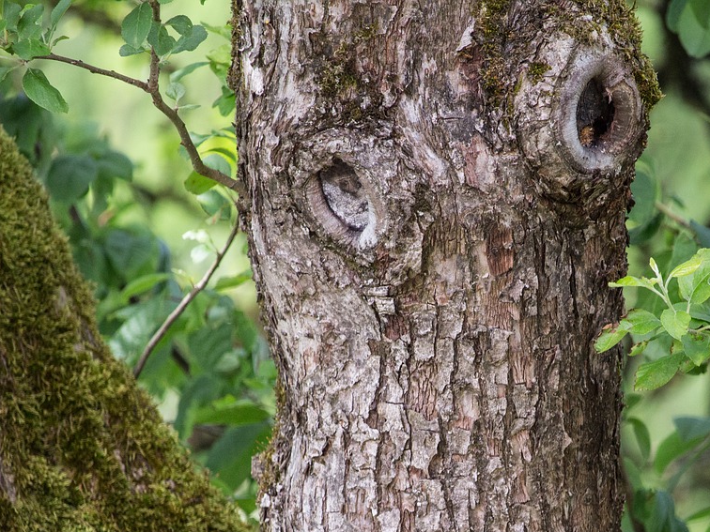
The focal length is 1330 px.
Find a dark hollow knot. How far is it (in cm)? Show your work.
Position in the image: (345, 196)
Endpoints: (330, 163), (362, 231)
Apparent size = √((362 - 330)² + (231 - 163)²) = 75 px
True size ≈ 4.3 cm
Distance = focal length × true size / apparent size = 1330 × 4.3 / 75 = 76.3 cm
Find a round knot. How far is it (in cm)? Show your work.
Position in the image: (580, 118)
Endpoints: (580, 43), (582, 197)
Apparent size = √((582 - 580)² + (197 - 43)²) = 154 px
True size ≈ 8.7 cm
Distance = focal length × true size / apparent size = 1330 × 8.7 / 154 = 75.1 cm
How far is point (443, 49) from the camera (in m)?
0.748
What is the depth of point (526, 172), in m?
0.752
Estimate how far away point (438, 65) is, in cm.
74.9
